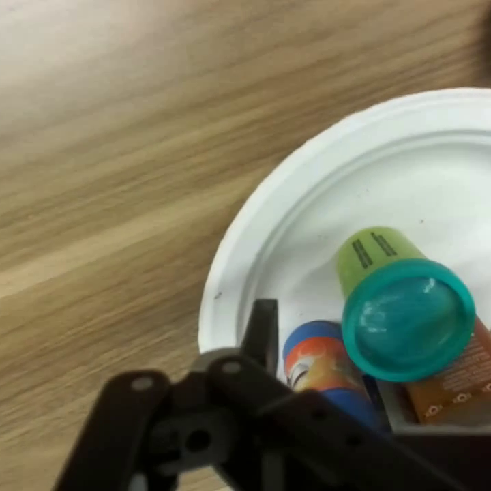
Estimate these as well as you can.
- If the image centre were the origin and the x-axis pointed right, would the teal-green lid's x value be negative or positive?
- Positive
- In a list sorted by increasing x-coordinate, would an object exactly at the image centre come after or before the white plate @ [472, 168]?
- Before
